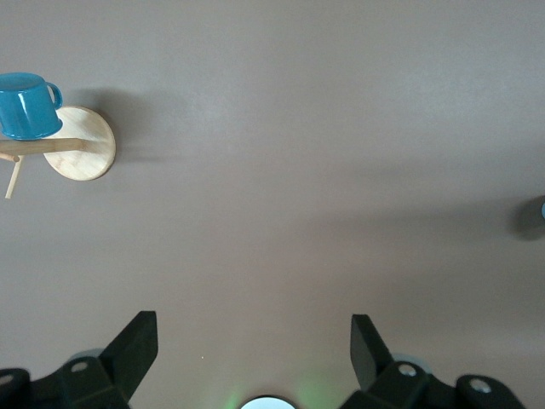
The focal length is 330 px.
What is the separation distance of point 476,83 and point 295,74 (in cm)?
30.8

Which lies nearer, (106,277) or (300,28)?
(300,28)

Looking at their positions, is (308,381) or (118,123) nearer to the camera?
(118,123)

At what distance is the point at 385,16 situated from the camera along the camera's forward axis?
537mm

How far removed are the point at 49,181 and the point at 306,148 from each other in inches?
18.96

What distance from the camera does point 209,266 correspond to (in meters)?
0.64

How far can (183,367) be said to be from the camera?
696 millimetres

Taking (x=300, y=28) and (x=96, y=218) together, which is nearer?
(x=300, y=28)

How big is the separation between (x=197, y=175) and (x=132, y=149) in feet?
0.41

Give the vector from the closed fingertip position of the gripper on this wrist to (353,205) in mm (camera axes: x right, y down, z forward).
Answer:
(156, -67, 446)

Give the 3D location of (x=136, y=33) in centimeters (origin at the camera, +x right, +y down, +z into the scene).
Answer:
(-23.3, -29.3, 55.0)

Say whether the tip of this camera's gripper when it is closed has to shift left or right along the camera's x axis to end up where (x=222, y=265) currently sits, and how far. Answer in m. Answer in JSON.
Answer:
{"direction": "left", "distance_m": 0.092}

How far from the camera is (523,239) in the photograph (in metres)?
0.62

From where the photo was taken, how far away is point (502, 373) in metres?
0.69

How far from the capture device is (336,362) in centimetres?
68.7

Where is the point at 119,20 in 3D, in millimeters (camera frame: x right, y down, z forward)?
(-260, -313, 546)

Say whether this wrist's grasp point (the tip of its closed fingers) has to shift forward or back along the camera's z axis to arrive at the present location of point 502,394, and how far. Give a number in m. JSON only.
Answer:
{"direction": "back", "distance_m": 0.071}

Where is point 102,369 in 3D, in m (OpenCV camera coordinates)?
(-0.055, 0.051, 0.104)

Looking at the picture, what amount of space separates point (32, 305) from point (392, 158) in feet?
2.51

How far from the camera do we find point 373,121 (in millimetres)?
576

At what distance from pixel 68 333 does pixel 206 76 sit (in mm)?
592

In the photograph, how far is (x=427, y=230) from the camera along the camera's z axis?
2.030 ft

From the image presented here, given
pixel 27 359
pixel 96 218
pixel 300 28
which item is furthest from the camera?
pixel 27 359

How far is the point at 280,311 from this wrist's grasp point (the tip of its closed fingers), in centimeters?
51.9

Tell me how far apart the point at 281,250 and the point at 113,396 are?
552mm

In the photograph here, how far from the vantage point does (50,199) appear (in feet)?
2.03

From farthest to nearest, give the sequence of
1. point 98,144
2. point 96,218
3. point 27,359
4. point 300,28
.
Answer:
point 27,359 > point 96,218 > point 98,144 > point 300,28
